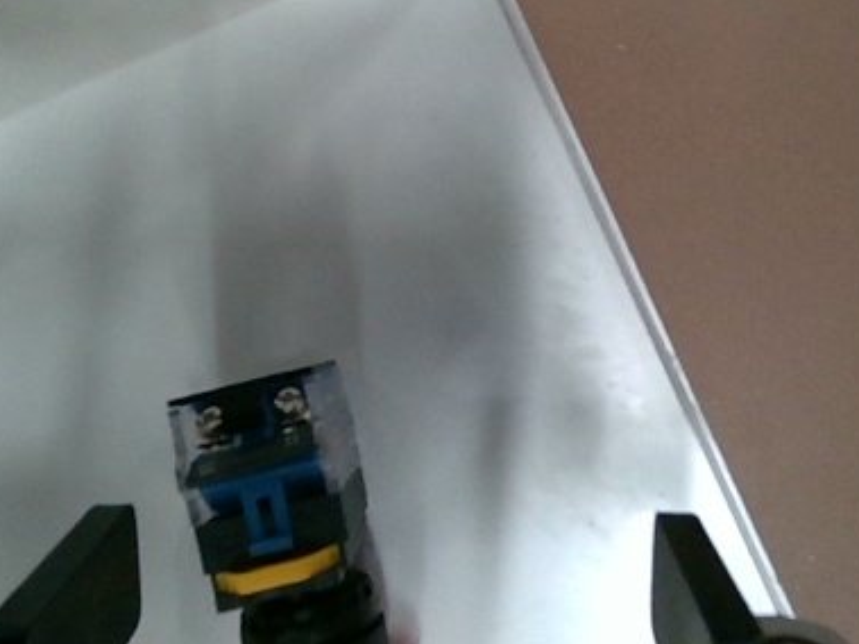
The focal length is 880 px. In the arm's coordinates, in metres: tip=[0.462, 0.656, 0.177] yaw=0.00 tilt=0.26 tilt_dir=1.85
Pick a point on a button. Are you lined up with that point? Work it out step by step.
Button: pixel (286, 563)
Where the gripper would land: (425, 496)
Gap right in the image: about -0.023 m
Gap up in the image: about -0.006 m
Image right, in the arm's axes = (cos(yaw), sin(yaw)) = (cos(0.00), sin(0.00)) = (1.000, 0.000)
Image up, in the arm's axes = (-sin(yaw), cos(yaw)) = (0.000, 1.000)
Move = gap right * image right + gap up * image up = -0.023 * (1.000, 0.000) + (-0.006) * (0.000, 1.000) = (-0.023, -0.006) m
New position = tip + move = (0.462, 0.656) + (-0.023, -0.006) = (0.439, 0.650) m
Distance to move = sqrt((-0.023)^2 + (-0.006)^2) = 0.024 m
Lined up (within 0.02 m)? 0.024 >= 0.02, so no
